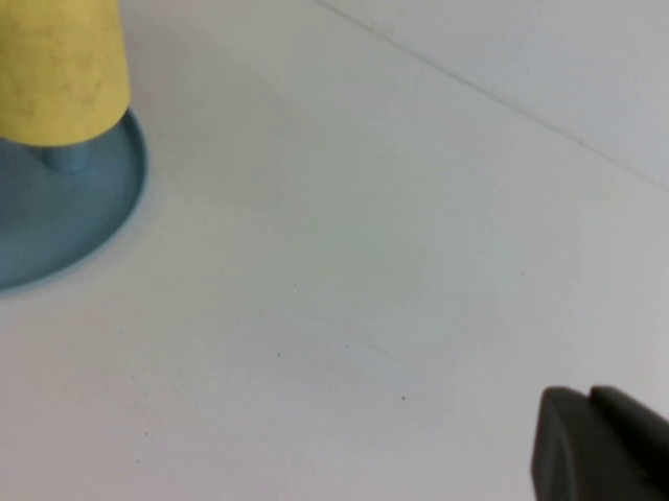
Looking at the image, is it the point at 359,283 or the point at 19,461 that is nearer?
the point at 19,461

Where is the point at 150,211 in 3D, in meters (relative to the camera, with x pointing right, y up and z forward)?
(-0.105, 0.030, 0.366)

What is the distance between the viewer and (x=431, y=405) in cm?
34.9

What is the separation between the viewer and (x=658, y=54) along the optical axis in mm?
462

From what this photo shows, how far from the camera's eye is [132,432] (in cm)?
29.5

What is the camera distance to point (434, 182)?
0.450m

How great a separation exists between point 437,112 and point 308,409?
27.4 centimetres

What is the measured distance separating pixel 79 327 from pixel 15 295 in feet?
0.116

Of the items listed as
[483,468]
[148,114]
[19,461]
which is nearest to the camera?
[19,461]

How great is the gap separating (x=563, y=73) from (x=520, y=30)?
0.048m

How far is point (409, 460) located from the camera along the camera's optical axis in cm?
32.7

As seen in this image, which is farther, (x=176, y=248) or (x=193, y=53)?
(x=193, y=53)

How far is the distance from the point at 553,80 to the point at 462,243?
6.96 inches

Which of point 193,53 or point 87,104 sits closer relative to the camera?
point 87,104

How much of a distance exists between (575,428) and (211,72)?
40.2cm

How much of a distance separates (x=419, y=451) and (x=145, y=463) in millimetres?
137

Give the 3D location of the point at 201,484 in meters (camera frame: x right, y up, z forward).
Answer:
(-0.060, -0.101, 0.291)

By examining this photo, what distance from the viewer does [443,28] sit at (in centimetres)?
51.1

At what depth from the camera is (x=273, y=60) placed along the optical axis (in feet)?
1.554

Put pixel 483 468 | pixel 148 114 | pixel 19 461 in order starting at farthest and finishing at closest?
1. pixel 148 114
2. pixel 483 468
3. pixel 19 461

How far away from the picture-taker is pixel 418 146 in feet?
1.532

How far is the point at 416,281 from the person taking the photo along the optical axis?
15.53 inches

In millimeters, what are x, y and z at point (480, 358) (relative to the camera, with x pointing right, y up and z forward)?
(87, -56, 376)
